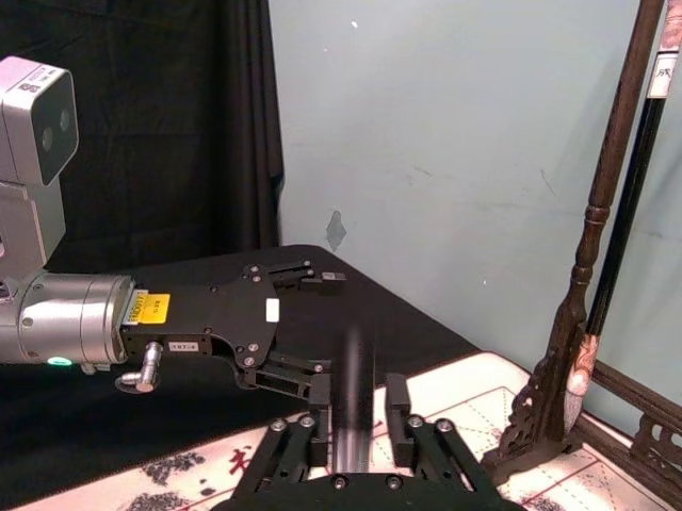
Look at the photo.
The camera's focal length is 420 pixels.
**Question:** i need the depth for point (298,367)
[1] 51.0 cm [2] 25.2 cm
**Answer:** 2

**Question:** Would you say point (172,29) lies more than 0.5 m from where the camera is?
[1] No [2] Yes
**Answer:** 2

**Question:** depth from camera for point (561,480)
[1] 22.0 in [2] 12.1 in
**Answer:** 2

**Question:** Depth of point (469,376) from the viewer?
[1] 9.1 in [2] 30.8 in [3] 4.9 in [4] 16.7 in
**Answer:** 4

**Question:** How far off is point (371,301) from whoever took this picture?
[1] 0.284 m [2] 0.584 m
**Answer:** 2

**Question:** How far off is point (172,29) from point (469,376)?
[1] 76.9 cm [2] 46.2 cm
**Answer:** 1

